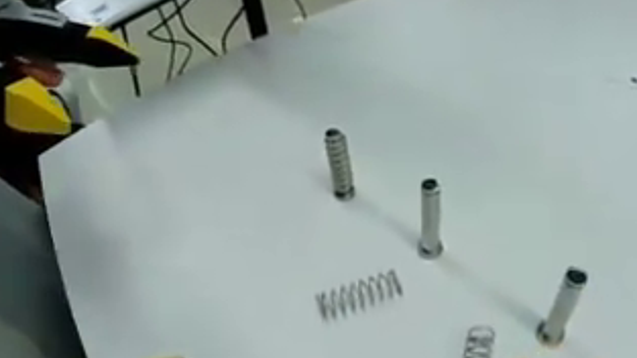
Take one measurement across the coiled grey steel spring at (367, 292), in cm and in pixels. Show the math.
Physical size ≈ 5.2 cm
Edge pixels: (320, 309), (400, 282)
Size in pixels = √((400 - 320)² + (309 - 282)²) = 84 px
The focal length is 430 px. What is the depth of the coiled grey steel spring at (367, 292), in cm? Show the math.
Distance = focal length × physical size / size in pixels = 430 × 5.2 / 84 = 26.6 cm
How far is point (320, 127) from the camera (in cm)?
41.8
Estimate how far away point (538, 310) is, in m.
0.232
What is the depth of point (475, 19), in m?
0.590
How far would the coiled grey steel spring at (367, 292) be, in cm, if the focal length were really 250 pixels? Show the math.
Distance = focal length × physical size / size in pixels = 250 × 5.2 / 84 = 15.5 cm
